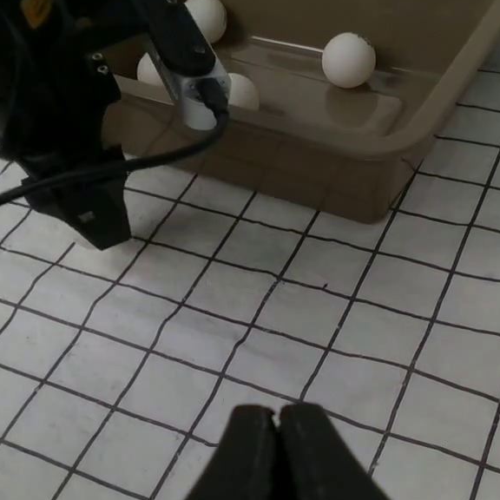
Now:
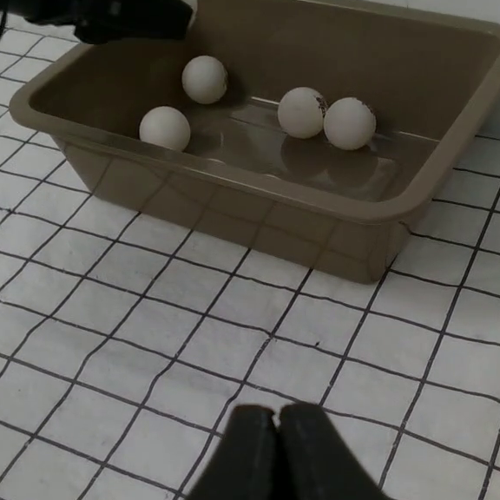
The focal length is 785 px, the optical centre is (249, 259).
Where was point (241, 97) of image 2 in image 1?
[242, 37]
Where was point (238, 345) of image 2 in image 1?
[245, 288]
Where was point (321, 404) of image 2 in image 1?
[329, 347]
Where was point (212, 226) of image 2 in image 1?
[217, 170]
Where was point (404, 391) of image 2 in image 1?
[413, 330]
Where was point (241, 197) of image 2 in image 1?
[246, 138]
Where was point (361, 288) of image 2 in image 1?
[368, 229]
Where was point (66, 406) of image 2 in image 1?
[74, 352]
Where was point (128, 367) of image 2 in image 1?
[135, 312]
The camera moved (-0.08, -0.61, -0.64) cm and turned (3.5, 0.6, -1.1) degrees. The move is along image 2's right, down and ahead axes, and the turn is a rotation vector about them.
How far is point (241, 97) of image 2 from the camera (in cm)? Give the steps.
In image 1: (242, 37)
Lens distortion: small
With the camera's turn undone = (242, 37) rotated by (-3.5, -0.6, 1.1) degrees = (238, 88)
Shift in y = 88 - 97 = -9 px, too small to triangulate
Depth ≈ 70.2 cm
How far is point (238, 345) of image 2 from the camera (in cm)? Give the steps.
In image 1: (245, 288)
Lens distortion: small
With the camera's turn undone = (245, 288) rotated by (-3.5, -0.6, 1.1) degrees = (236, 336)
Shift in y = 336 - 345 = -9 px, too small to triangulate
Depth ≈ 49.9 cm
